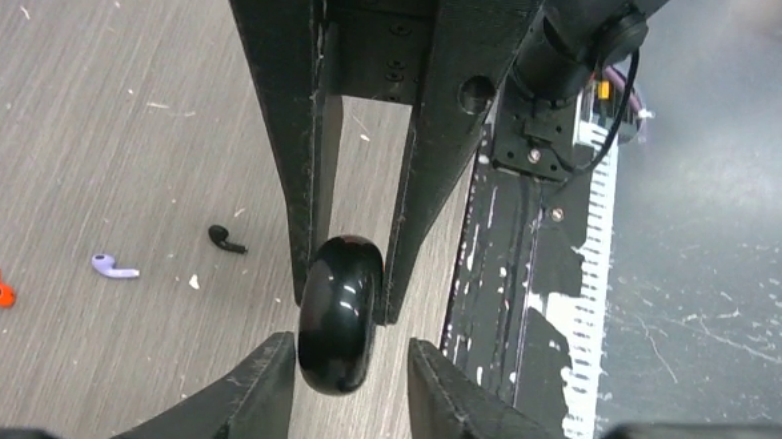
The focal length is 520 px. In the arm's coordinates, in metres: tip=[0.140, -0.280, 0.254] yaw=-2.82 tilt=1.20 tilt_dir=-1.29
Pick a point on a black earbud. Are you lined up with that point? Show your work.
Black earbud: pixel (217, 233)
Where the gripper would land if lowered vertically: (347, 344)
Error right in the picture: about -0.073 m
Error up in the picture: about 0.126 m
Picture right, in the arm's axes = (cos(yaw), sin(yaw)) = (cos(-2.82), sin(-2.82)) = (-0.949, -0.316)
Picture up, in the arm's axes = (-sin(yaw), cos(yaw)) = (0.316, -0.949)
Move = error right * picture right + error up * picture up = -0.073 * (-0.949, -0.316) + 0.126 * (0.316, -0.949) = (0.109, -0.097) m
Goal = tip + move = (0.140, -0.280) + (0.109, -0.097) = (0.249, -0.377) m
Distance to move = sqrt(0.109^2 + (-0.097)^2) = 0.146 m
Lined up (within 0.02 m)? 0.146 >= 0.02, so no
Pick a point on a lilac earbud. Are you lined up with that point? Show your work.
Lilac earbud: pixel (103, 262)
Where the gripper would land if lowered vertically: (347, 344)
Error right in the picture: about -0.150 m
Error up in the picture: about 0.097 m
Picture right, in the arm's axes = (cos(yaw), sin(yaw)) = (cos(-2.82), sin(-2.82)) = (-0.949, -0.316)
Picture up, in the arm's axes = (-sin(yaw), cos(yaw)) = (0.316, -0.949)
Move = error right * picture right + error up * picture up = -0.150 * (-0.949, -0.316) + 0.097 * (0.316, -0.949) = (0.173, -0.045) m
Goal = tip + move = (0.140, -0.280) + (0.173, -0.045) = (0.313, -0.325) m
Distance to move = sqrt(0.173^2 + (-0.045)^2) = 0.179 m
Lined up (within 0.02 m)? 0.179 >= 0.02, so no
